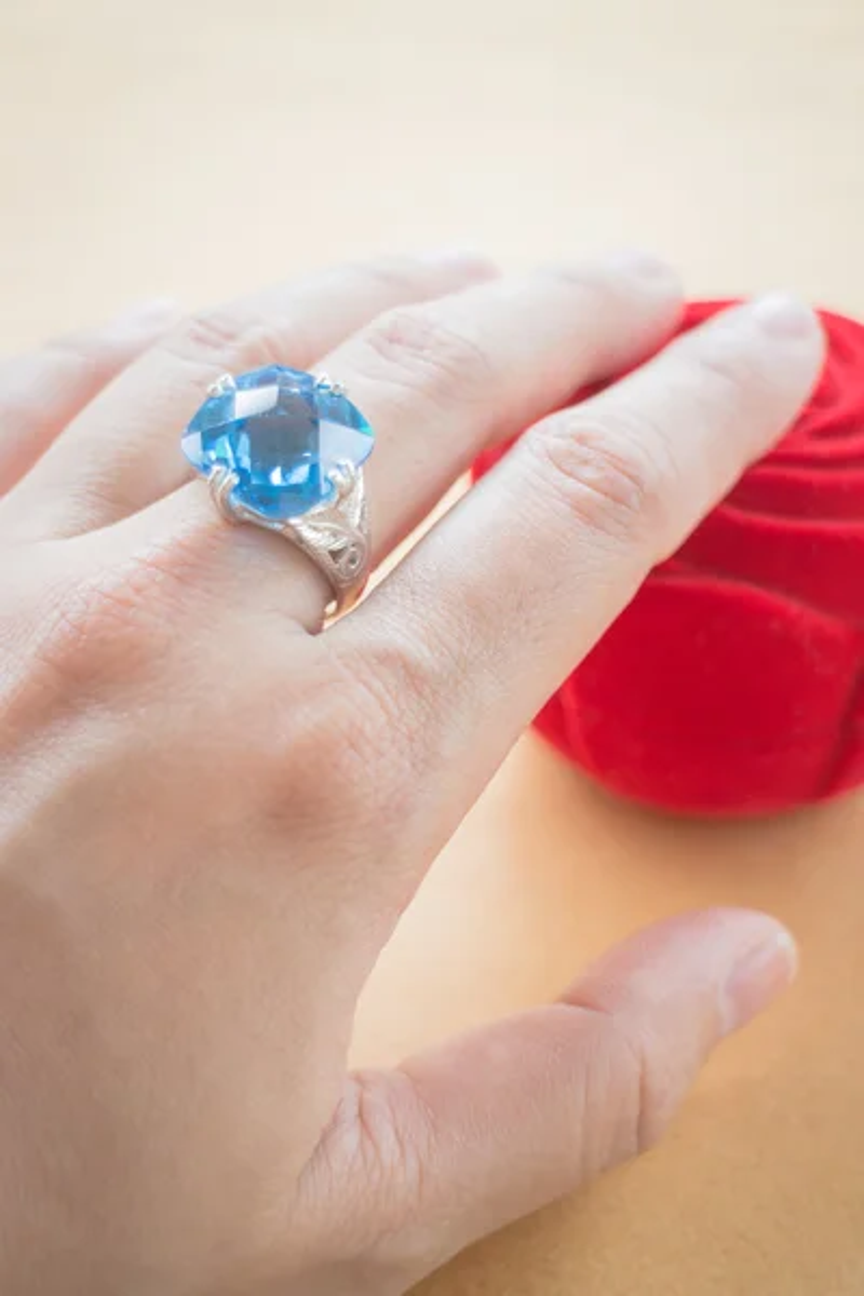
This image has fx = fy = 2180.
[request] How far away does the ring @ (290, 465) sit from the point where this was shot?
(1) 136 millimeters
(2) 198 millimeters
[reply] 2
